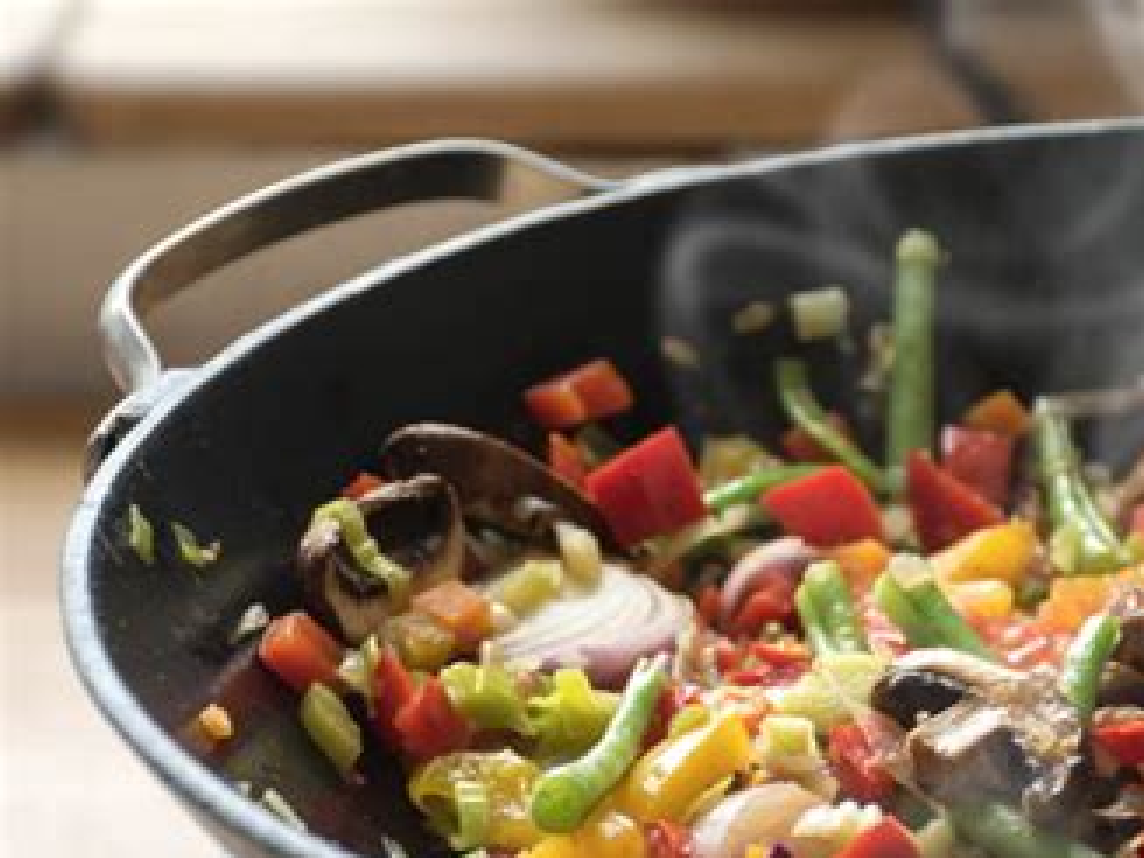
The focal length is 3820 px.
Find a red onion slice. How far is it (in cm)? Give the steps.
Pixel: (599, 628)
Edge pixels: (498, 653), (690, 607)
Size in pixels = √((690 - 498)² + (653 - 607)²) = 197 px
Real size ≈ 3.5 cm
Distance = focal length · real size / size in pixels = 3820 · 3.5 / 197 = 67.9 cm
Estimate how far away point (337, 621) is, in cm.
65.3
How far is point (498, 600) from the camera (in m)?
0.679
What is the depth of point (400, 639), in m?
0.659
